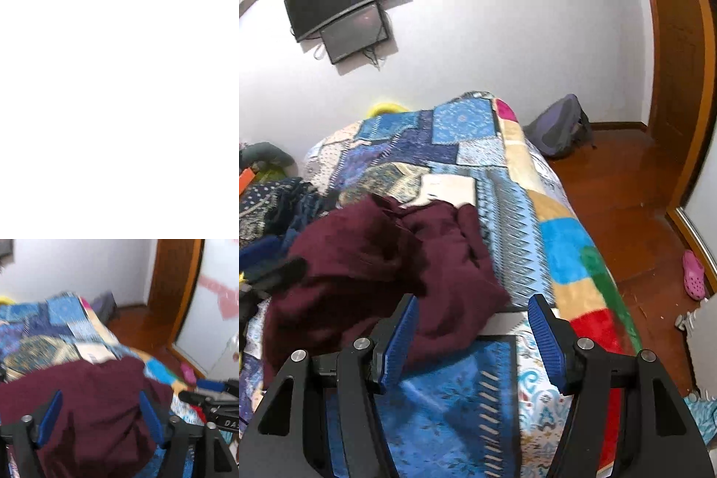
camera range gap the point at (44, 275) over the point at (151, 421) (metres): 0.937
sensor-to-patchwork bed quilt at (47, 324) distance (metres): 0.554
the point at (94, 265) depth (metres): 1.289
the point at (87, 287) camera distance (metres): 1.438
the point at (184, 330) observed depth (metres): 1.162
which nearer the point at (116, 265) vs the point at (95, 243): point at (95, 243)
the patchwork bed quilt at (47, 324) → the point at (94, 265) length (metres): 1.185
